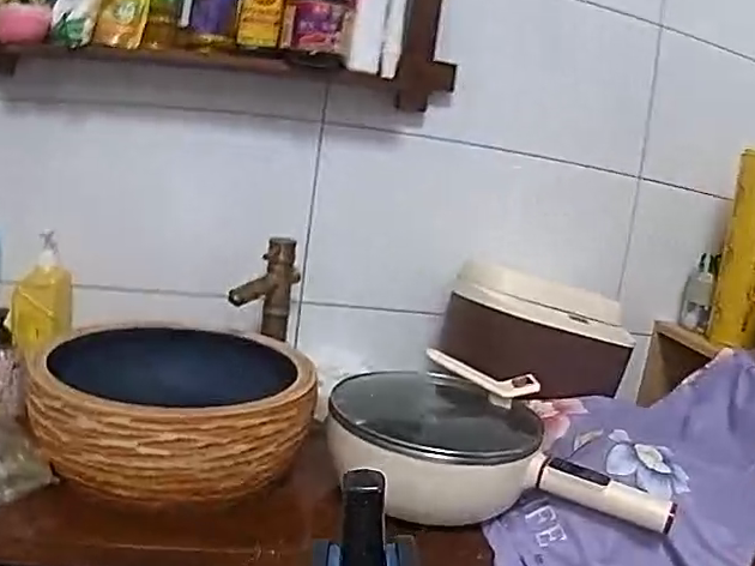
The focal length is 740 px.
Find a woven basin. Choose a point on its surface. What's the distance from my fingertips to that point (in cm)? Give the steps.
Where the fingertips would meet: at (365, 560), depth ≈ 13.1 cm
Woven basin: at (173, 411), depth ≈ 77.9 cm
Forward = object depth − fingertip depth = 77.9 − 13.1 = 64.8 cm
Right of the fingertips ≈ -21.0 cm
Down from the fingertips ≈ 1.2 cm
Distance = √(forward² + right² + down²) = √(64.8² + (-21.0)² + 1.2²) = 68.1 cm
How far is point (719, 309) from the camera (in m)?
1.218
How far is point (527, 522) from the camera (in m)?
0.909
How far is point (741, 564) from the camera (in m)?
0.805
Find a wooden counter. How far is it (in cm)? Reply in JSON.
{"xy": [128, 534], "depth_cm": 79.0}
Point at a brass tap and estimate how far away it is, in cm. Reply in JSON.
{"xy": [273, 283], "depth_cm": 108.2}
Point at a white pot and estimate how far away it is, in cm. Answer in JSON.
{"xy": [434, 445], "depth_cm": 84.8}
